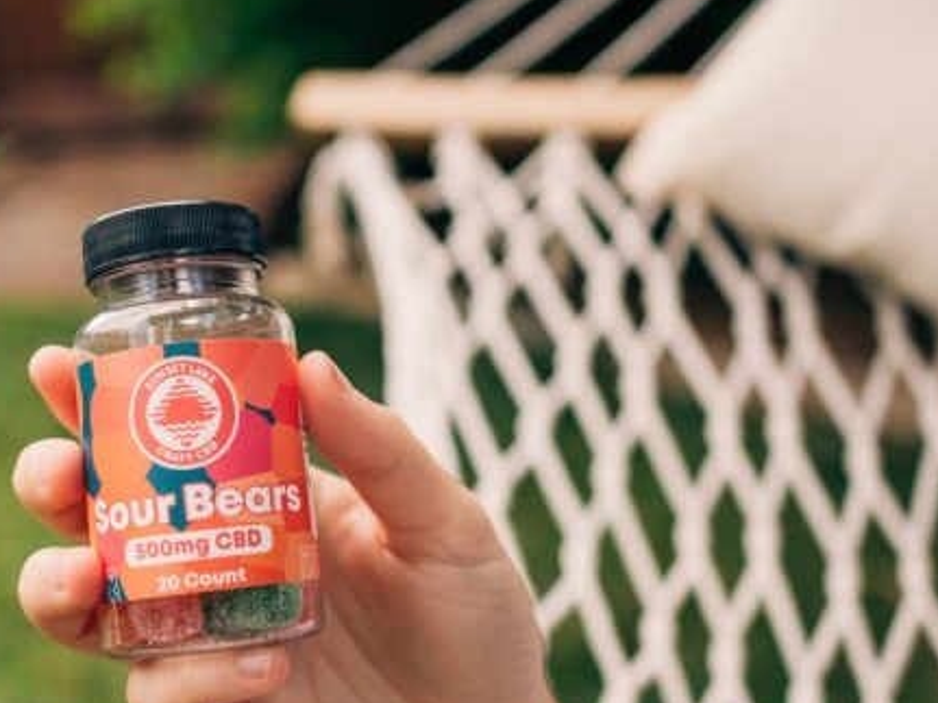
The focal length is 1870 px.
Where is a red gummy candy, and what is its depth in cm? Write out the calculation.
Location: (155, 621)
Edge pixels: (112, 630), (201, 614)
Apparent size = √((201 - 112)² + (630 - 614)²) = 90 px
Real size ≈ 2.0 cm
Depth = focal length × real size / apparent size = 1870 × 2.0 / 90 = 41.6 cm
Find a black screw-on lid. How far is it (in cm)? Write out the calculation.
Location: (170, 233)
Edge pixels: (83, 242), (260, 225)
Apparent size = √((260 - 83)² + (242 - 225)²) = 178 px
Real size ≈ 3.9 cm
Depth = focal length × real size / apparent size = 1870 × 3.9 / 178 = 41.0 cm
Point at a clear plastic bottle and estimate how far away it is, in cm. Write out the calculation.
Location: (194, 436)
Edge pixels: (168, 205), (216, 645)
Apparent size = √((216 - 168)² + (645 - 205)²) = 443 px
Real size ≈ 9.5 cm
Depth = focal length × real size / apparent size = 1870 × 9.5 / 443 = 40.1 cm
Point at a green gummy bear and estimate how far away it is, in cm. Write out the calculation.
Location: (251, 610)
Edge pixels: (203, 619), (301, 601)
Apparent size = √((301 - 203)² + (619 - 601)²) = 100 px
Real size ≈ 2.1 cm
Depth = focal length × real size / apparent size = 1870 × 2.1 / 100 = 39.3 cm
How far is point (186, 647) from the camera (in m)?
0.403
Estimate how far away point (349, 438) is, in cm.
41.4
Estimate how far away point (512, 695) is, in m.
0.447
